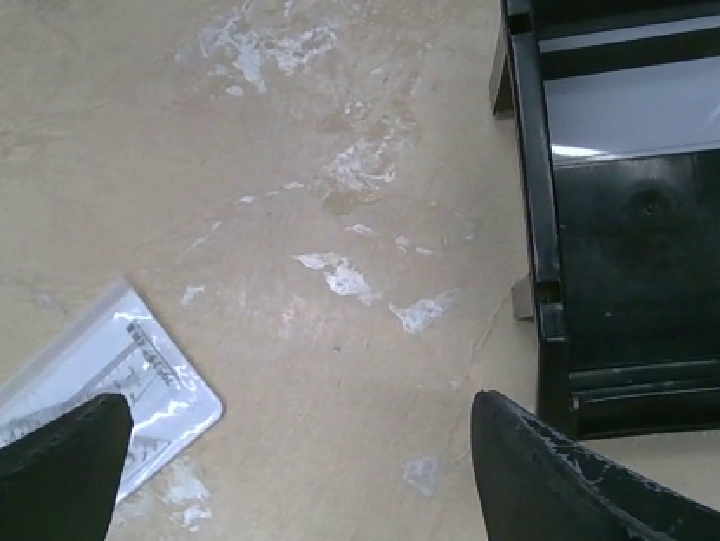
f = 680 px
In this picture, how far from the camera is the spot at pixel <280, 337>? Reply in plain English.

The z-distance from the camera to the spot at pixel <280, 337> is 30.8 centimeters.

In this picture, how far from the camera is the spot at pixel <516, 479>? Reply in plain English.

The z-distance from the camera to the spot at pixel <516, 479> is 11.2 centimeters.

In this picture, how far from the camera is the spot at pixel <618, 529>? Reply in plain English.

The z-distance from the camera to the spot at pixel <618, 529> is 7.6 centimeters.

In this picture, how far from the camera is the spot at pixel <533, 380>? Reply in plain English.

The z-distance from the camera to the spot at pixel <533, 380> is 29.1 centimeters.

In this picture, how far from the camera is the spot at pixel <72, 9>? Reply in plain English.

The z-distance from the camera to the spot at pixel <72, 9> is 33.9 centimeters.

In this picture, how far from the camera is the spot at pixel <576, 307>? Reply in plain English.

The z-distance from the camera to the spot at pixel <576, 307> is 29.1 centimeters.

